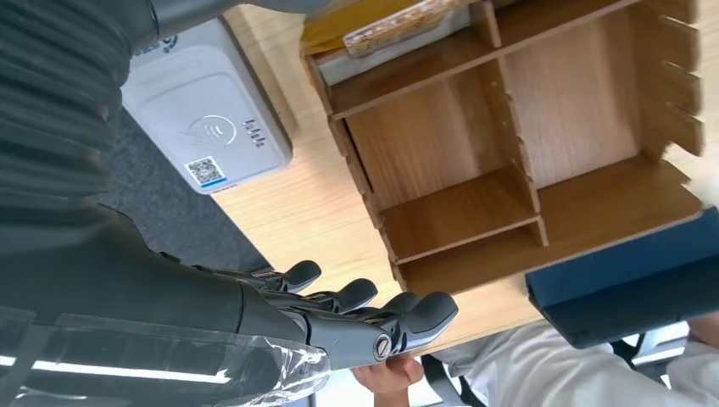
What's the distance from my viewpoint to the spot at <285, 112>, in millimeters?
289mm.
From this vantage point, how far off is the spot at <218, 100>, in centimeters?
24.7cm.
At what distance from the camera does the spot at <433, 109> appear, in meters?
0.248m.
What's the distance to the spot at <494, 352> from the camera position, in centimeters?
85.2cm.
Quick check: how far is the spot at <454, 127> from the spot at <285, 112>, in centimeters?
13.1cm.
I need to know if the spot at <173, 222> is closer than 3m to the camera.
Yep.
